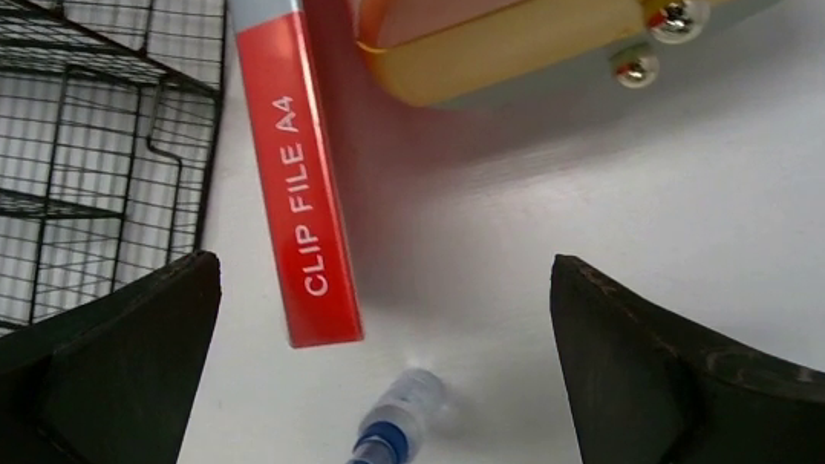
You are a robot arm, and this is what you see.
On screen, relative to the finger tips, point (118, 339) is lower.
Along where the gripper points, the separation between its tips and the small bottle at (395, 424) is 1.4 cm.
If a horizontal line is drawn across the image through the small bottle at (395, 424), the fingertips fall above it.
